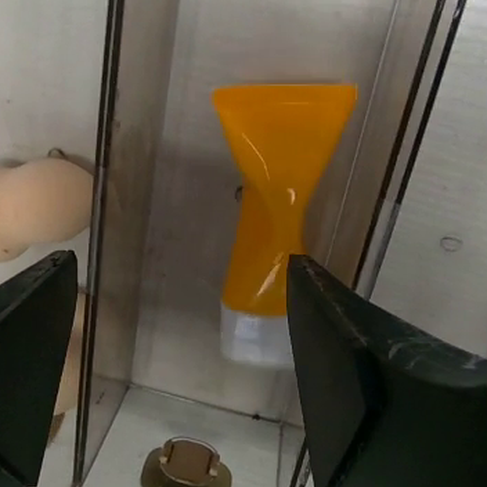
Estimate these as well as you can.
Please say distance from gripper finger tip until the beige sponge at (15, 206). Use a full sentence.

The distance separating the beige sponge at (15, 206) from the fingertips is 7.6 centimeters.

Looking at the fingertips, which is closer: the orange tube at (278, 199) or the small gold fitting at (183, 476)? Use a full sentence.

Out of the orange tube at (278, 199) and the small gold fitting at (183, 476), the TCP is closer to the orange tube.

